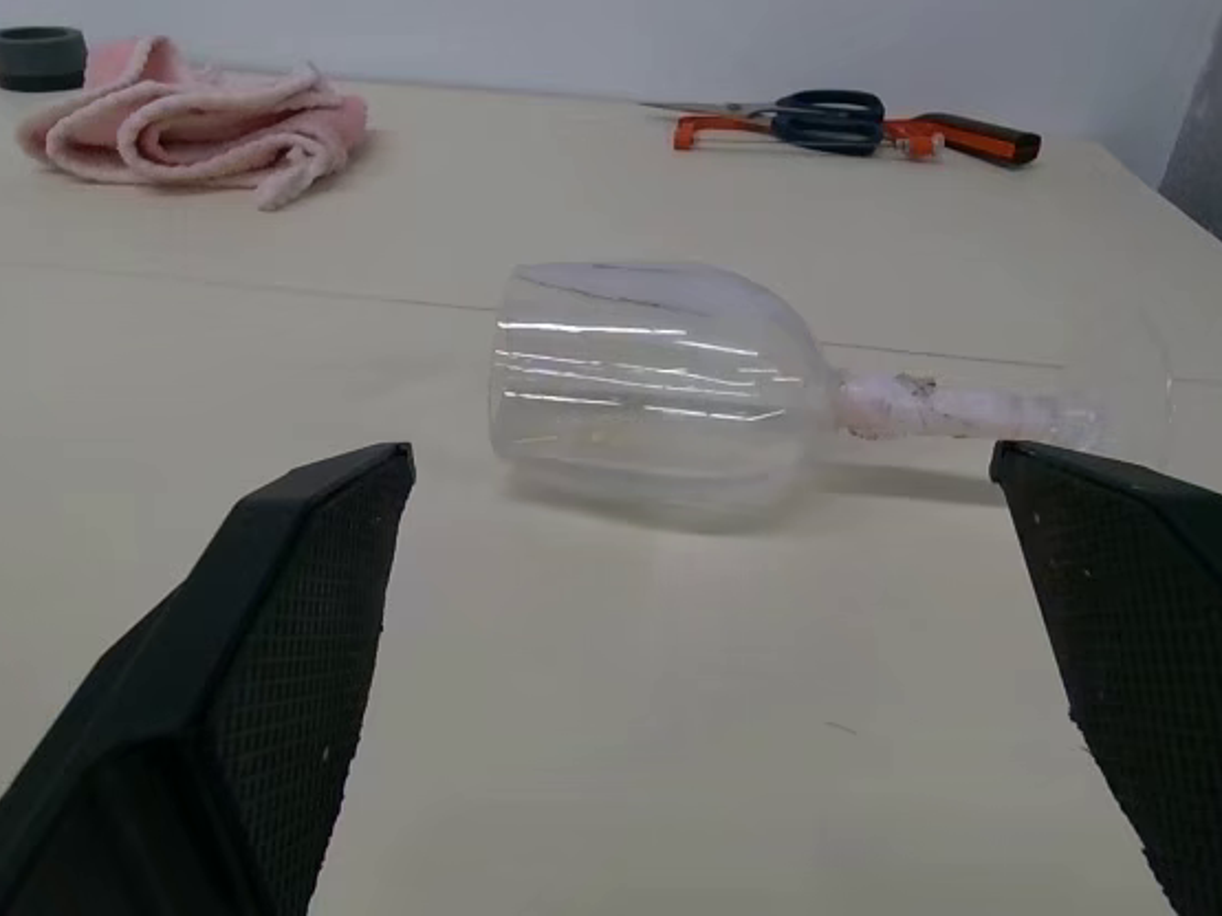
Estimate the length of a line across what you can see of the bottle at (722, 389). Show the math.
Real size ≈ 18.5 cm
Edge pixels: (491, 363), (1104, 434)
Size in pixels = √((1104 - 491)² + (434 - 363)²) = 617 px
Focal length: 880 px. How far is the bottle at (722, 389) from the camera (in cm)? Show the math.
Depth = focal length · real size / size in pixels = 880 · 18.5 / 617 = 26.4 cm
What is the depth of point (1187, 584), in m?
0.07
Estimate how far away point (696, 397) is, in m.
0.25
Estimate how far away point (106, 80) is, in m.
0.51
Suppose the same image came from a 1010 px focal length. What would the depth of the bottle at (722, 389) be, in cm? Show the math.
Depth = focal length · real size / size in pixels = 1010 · 18.5 / 617 = 30.3 cm
